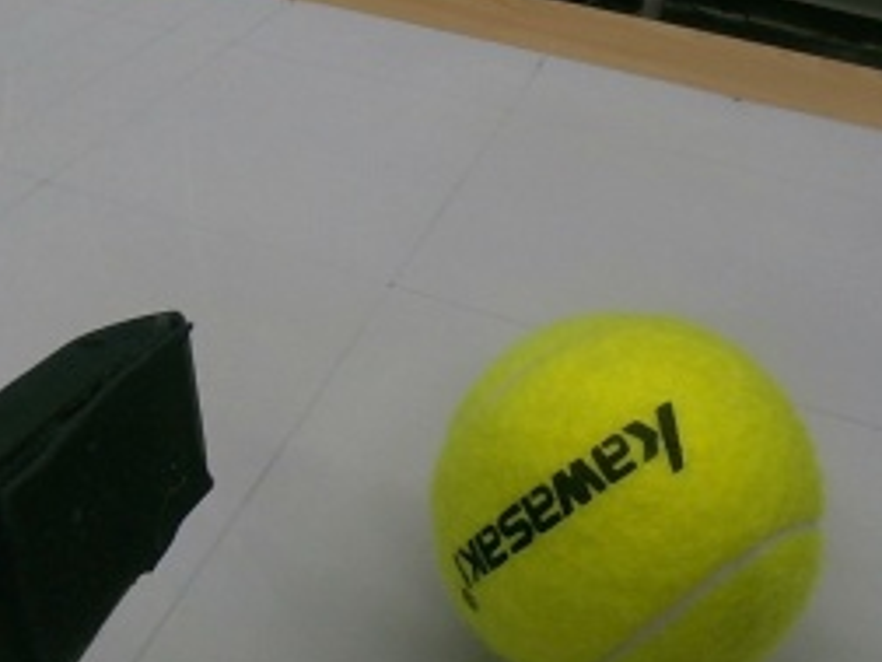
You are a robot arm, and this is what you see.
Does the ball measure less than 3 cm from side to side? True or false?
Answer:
False
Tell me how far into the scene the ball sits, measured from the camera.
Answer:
10.5 cm
